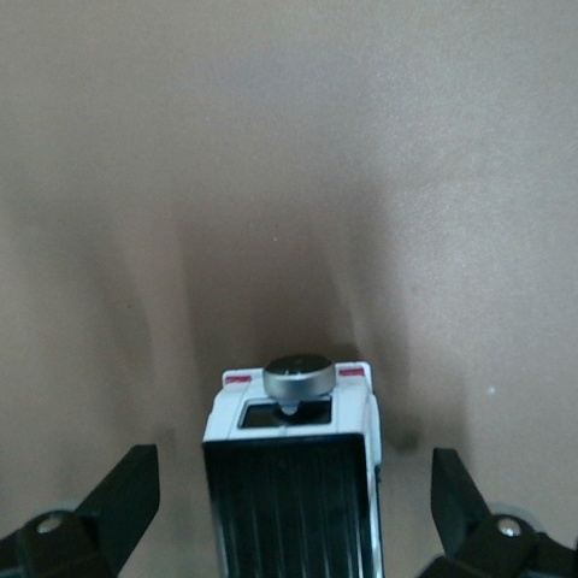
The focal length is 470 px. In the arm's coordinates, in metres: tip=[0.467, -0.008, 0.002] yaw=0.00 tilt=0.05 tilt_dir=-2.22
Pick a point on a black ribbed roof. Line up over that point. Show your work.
Black ribbed roof: pixel (293, 483)
Where the gripper would land: (299, 460)
Error right in the image ≈ 0.002 m
Error up in the image ≈ 0.016 m, ignoring height (the point only appears below the landing spot because of the viewpoint)
Image right, in the arm's axes = (cos(yaw), sin(yaw)) = (cos(0.00), sin(0.00)) = (1.000, 0.000)
Image up, in the arm's axes = (-sin(yaw), cos(yaw)) = (0.000, 1.000)
Move = error right × image right + error up × image up = 0.002 × (1.000, 0.000) + 0.016 × (0.000, 1.000) = (0.002, 0.016) m
New position = tip + move = (0.467, -0.008) + (0.002, 0.016) = (0.469, 0.008) m
Distance to move = √(0.002² + 0.016²) = 0.016 m
Lined up to begin with (within 0.02 m)? 0.016 < 0.02, so yes
